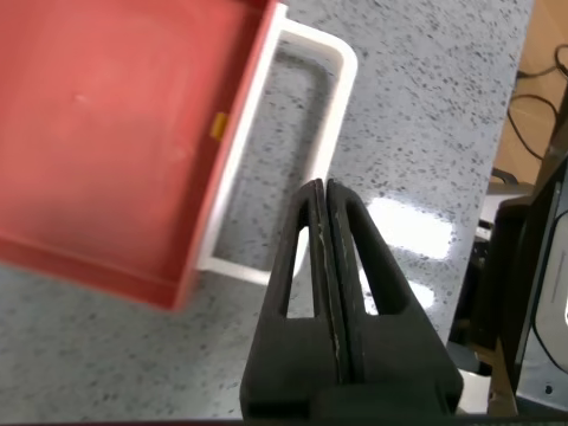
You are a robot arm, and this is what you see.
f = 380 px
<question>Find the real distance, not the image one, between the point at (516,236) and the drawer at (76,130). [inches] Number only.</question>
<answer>15.6</answer>
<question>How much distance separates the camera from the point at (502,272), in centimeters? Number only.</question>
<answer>37.7</answer>
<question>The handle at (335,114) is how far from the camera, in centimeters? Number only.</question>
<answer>21.9</answer>
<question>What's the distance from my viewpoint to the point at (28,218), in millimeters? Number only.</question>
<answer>229</answer>
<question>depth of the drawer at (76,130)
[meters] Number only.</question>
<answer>0.236</answer>
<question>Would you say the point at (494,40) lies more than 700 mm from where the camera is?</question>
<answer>no</answer>
